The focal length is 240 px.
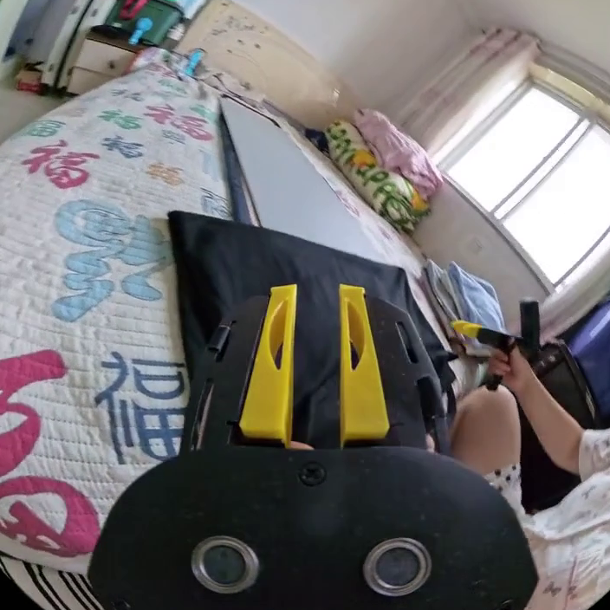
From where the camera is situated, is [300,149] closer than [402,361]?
No

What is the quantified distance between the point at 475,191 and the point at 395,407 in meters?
2.200

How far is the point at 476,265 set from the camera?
4.399ft

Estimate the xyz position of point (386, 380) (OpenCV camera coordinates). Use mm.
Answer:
(26, 25, 74)

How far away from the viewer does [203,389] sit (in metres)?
0.074

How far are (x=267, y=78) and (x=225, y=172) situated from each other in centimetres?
168.5

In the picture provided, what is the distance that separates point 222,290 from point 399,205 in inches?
58.81

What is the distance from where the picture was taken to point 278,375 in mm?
78

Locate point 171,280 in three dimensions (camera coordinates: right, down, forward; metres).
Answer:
(-0.141, -0.024, 0.236)

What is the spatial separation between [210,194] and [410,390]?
412 mm

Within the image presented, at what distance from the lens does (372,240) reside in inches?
32.55

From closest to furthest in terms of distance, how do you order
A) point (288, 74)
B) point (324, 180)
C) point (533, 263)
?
point (324, 180) < point (533, 263) < point (288, 74)

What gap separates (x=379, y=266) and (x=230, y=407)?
553 millimetres

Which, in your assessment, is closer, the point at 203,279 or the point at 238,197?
the point at 203,279

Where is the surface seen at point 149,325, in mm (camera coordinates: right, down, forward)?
(-138, 20, 193)

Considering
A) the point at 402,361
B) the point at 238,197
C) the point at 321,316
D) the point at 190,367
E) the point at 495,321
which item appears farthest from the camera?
the point at 495,321

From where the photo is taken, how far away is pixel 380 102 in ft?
5.785

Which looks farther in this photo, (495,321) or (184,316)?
(495,321)

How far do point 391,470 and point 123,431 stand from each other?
6.92 inches

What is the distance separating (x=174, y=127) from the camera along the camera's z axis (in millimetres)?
437

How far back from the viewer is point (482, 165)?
146.6 cm

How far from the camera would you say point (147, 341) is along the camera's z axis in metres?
0.183

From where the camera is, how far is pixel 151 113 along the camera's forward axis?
417mm
